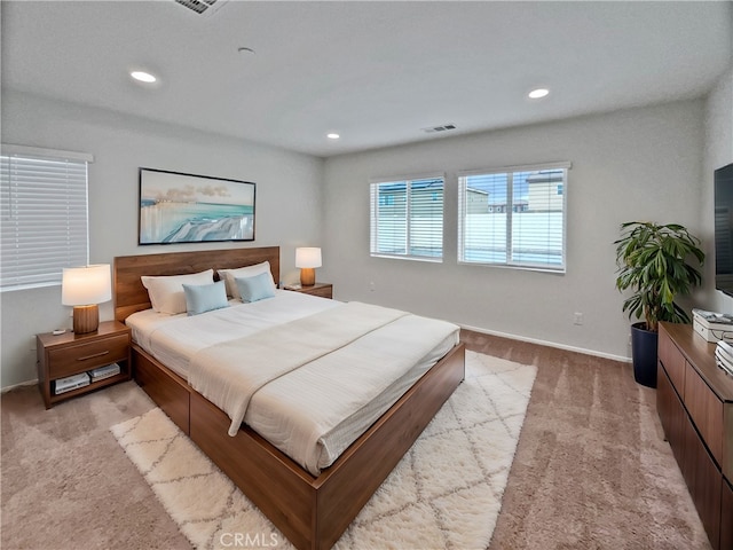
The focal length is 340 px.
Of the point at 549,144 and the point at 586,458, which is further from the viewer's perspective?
the point at 549,144

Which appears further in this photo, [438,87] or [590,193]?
[590,193]

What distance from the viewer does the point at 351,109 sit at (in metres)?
3.31

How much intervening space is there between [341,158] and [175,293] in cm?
335

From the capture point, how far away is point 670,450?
2143 millimetres

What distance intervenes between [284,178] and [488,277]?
3239 millimetres

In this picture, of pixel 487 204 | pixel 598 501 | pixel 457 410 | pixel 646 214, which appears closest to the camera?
pixel 598 501

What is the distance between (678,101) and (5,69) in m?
5.45

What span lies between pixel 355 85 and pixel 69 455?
3273 millimetres

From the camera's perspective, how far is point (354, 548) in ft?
4.96

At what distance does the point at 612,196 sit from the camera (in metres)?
3.45

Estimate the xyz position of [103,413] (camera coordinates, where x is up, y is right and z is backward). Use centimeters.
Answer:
(-106, -202, -259)

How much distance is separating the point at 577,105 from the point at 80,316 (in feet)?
16.0

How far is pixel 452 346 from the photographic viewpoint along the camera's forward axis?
2.90 metres

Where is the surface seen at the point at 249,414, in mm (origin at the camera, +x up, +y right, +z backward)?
(-732, -618, -1773)

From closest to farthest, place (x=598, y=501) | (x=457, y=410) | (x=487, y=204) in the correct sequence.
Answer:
(x=598, y=501), (x=457, y=410), (x=487, y=204)

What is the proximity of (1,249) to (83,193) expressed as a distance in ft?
2.50

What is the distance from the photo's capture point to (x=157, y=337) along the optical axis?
8.96 ft

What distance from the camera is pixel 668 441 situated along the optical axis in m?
2.21

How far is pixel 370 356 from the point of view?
2252 mm

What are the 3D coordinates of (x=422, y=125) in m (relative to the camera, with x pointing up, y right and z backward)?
(1.71, 0.63, -3.85)

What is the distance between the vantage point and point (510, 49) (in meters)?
2.20

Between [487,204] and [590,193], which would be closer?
[590,193]
